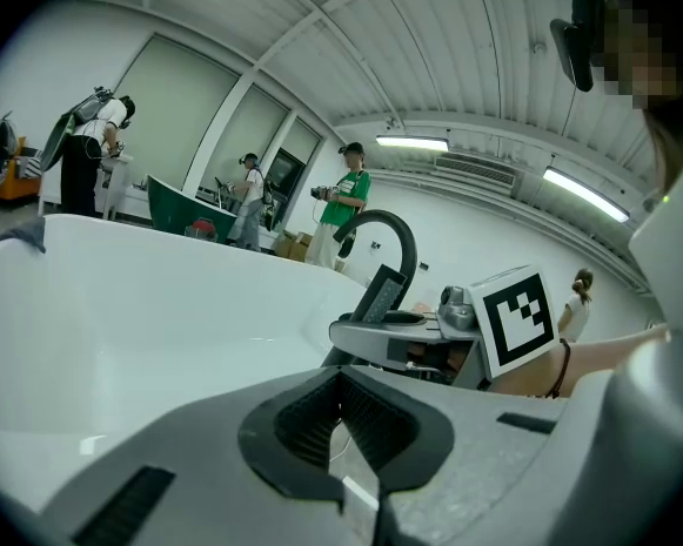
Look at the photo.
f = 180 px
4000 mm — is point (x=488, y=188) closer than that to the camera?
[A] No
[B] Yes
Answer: B
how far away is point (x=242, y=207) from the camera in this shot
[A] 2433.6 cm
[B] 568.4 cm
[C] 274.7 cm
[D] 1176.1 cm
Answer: C
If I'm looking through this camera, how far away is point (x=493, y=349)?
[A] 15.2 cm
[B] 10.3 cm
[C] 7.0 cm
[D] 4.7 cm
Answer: B
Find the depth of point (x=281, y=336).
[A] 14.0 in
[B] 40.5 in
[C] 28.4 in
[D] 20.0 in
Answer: B
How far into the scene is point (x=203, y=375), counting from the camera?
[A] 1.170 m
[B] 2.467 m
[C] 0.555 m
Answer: C
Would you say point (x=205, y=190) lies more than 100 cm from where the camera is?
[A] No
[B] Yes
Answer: B
